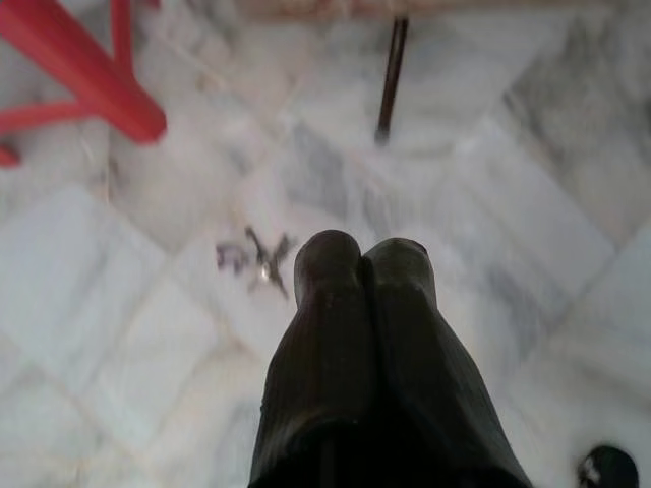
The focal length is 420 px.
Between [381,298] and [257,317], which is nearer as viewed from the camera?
[381,298]

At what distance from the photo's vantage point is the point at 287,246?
0.704 metres

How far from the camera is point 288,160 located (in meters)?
0.735

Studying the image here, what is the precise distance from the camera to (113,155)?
77.9cm

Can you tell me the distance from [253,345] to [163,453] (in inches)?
9.06

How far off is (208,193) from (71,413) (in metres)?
0.444

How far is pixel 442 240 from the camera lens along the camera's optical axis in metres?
0.680

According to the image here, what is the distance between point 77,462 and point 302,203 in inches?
22.67

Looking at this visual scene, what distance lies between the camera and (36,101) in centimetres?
80.0

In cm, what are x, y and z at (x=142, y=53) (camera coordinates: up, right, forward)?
(37.9, -37.2, 81.9)

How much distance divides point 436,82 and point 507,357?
491 mm

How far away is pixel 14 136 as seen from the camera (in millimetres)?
808

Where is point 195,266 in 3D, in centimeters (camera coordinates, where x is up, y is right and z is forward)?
(-4.5, -23.2, 71.7)

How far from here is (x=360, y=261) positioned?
0.302 feet

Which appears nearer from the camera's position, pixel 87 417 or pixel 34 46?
pixel 34 46

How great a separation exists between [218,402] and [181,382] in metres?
0.072

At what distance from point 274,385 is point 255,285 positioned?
0.646 metres

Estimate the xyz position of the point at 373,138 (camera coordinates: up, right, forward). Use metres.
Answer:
(0.182, 0.082, 0.728)

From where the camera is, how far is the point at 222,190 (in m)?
0.738

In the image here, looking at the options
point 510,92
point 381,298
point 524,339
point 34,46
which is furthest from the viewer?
point 510,92

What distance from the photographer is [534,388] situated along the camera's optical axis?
62.2cm

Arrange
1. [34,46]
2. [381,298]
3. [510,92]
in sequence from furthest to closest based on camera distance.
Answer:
[510,92] → [34,46] → [381,298]
